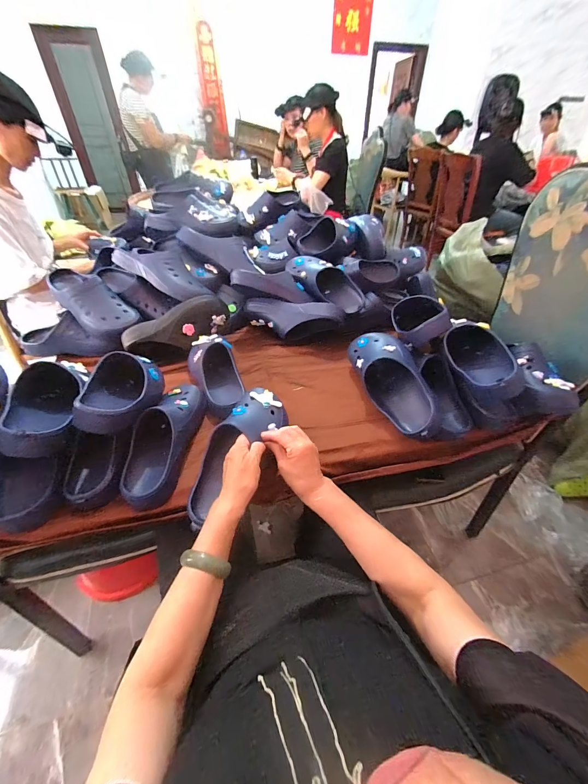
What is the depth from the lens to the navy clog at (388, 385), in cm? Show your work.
Edge pixels: (367, 333), (422, 438)
True span across the line of sight ≈ 25.4 cm
Span in pixels = sqrt((422 - 367)^2 + (438 - 333)^2) = 119 px
Focal length ≈ 310 px
Depth = focal length * true span / span in pixels = 310 * 25.4 / 119 = 66.2 cm
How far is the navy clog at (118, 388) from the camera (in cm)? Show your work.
Edge pixels: (143, 358), (96, 434)
True span across the line of sight ≈ 16.4 cm
Span in pixels = sqrt((143 - 96)^2 + (434 - 358)^2) = 89 px
Depth = focal length * true span / span in pixels = 310 * 16.4 / 89 = 57.1 cm
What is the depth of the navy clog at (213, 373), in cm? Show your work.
Edge pixels: (203, 336), (227, 416)
True span across the line of sight ≈ 19.2 cm
Span in pixels = sqrt((227 - 203)^2 + (416 - 336)^2) = 84 px
Depth = focal length * true span / span in pixels = 310 * 19.2 / 84 = 70.9 cm
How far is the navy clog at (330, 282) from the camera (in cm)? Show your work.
Edge pixels: (287, 263), (365, 304)
True span across the line of sight ≈ 25.7 cm
Span in pixels = sqrt((365 - 287)^2 + (304 - 263)^2) = 88 px
Depth = focal length * true span / span in pixels = 310 * 25.7 / 88 = 90.5 cm
